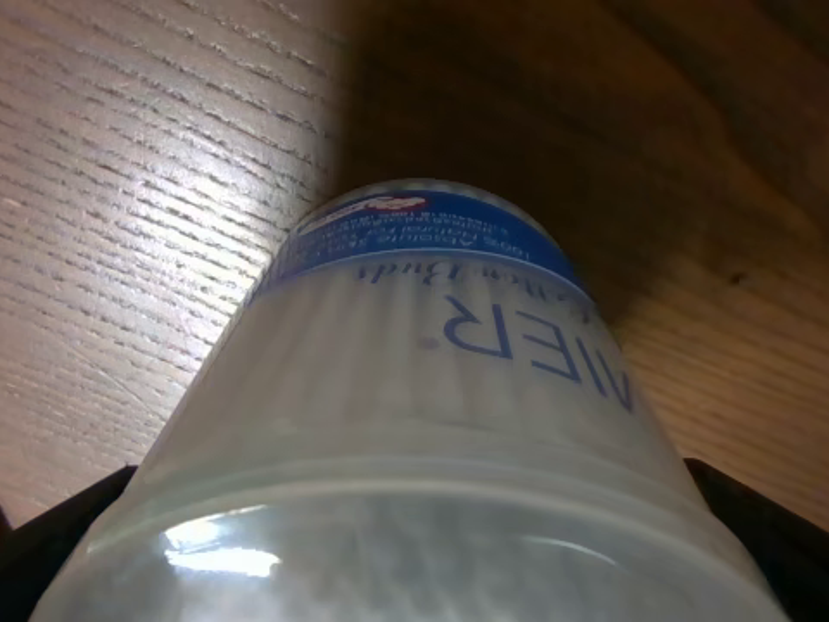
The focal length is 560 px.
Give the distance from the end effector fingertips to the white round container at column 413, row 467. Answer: 2 inches.
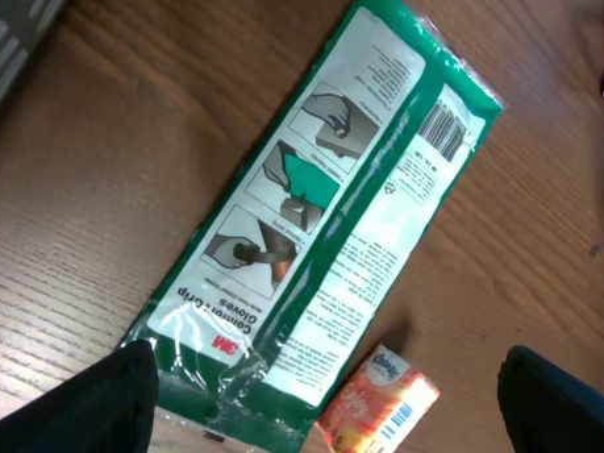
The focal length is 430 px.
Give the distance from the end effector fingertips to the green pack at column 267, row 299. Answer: 7 inches.
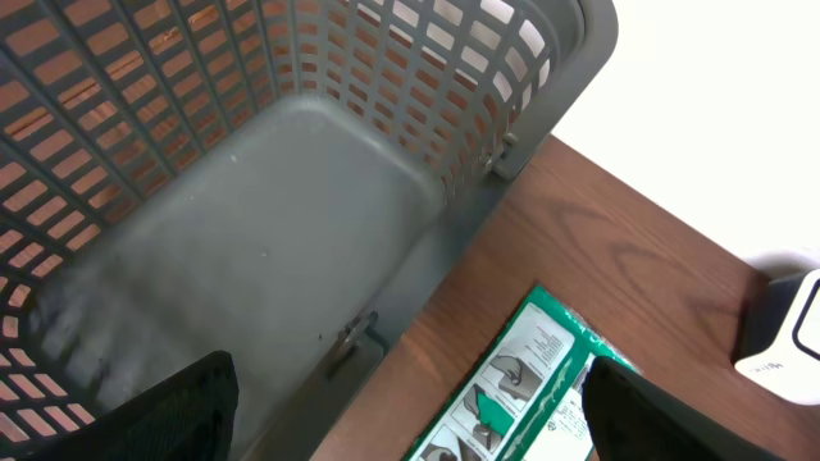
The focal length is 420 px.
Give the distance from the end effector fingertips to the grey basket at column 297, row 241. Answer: 14 inches.
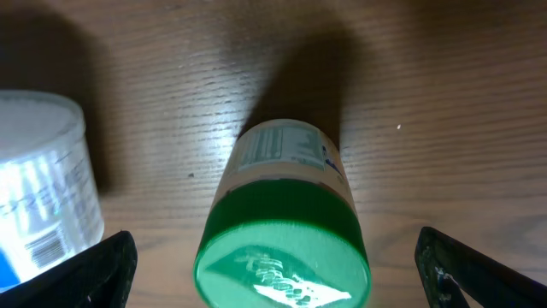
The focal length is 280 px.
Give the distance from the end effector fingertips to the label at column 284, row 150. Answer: 2 inches.
